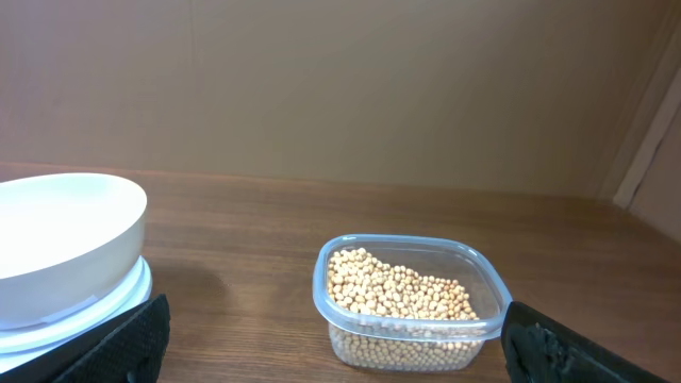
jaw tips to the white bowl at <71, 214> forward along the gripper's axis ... 23 cm
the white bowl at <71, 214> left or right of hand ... left
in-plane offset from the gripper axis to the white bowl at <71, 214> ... 27 cm left, 9 cm down
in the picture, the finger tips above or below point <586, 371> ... above
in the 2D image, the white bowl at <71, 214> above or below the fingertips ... above
